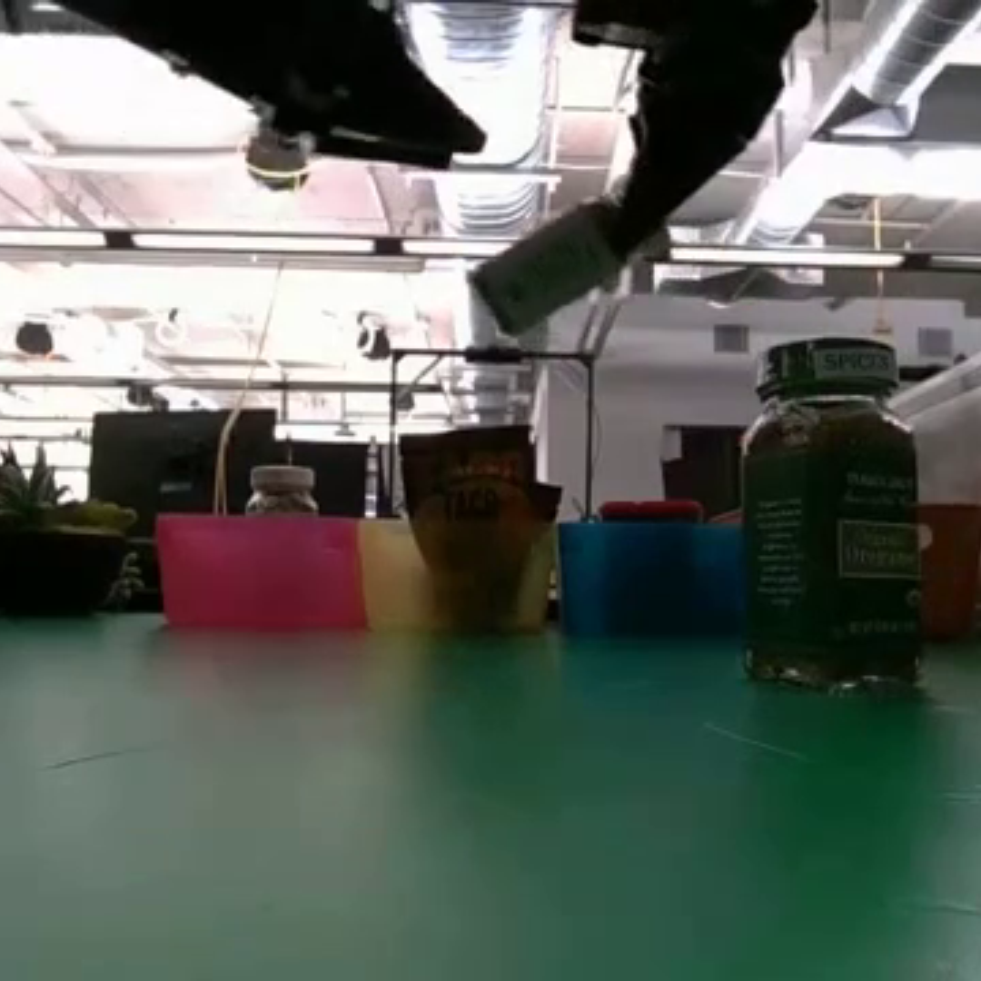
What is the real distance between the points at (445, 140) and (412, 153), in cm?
6.8
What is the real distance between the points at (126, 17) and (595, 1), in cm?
21.7
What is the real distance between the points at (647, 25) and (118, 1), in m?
0.24
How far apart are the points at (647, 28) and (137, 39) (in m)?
0.24
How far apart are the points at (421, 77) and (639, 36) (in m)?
0.12
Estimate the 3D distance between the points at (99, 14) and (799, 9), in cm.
32.4
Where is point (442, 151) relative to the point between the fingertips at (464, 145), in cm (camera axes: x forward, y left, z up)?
2.5, 1.3, 0.7
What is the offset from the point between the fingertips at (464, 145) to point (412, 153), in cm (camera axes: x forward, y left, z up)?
2.1, 2.9, 0.4
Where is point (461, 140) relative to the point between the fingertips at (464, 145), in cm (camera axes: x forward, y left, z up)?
-3.6, -0.1, -1.1
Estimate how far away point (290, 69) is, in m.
0.35
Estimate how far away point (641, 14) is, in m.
0.44
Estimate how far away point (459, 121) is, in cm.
42.3
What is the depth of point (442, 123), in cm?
41.9
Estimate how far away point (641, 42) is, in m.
0.47
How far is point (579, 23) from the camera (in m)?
0.44
